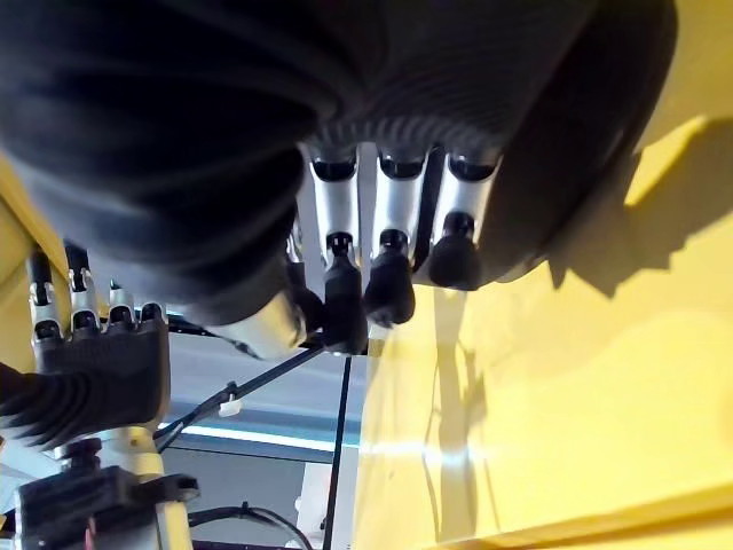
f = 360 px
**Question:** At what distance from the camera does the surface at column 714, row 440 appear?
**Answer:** Estimated at 7.8 cm.

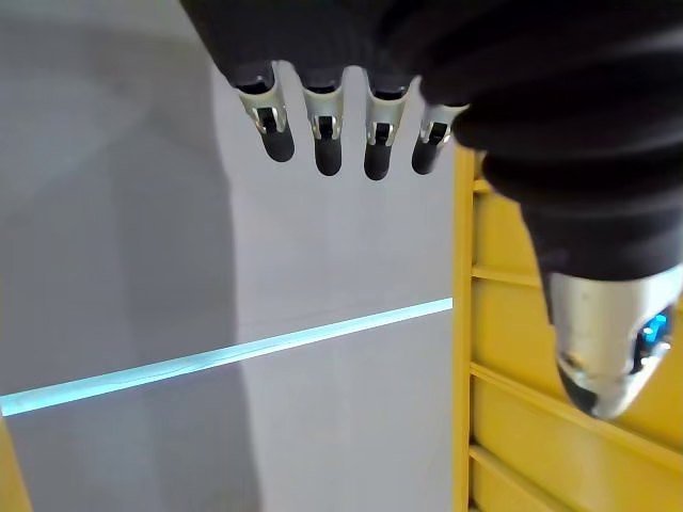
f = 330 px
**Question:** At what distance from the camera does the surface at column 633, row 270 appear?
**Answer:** Estimated at 8.5 cm.

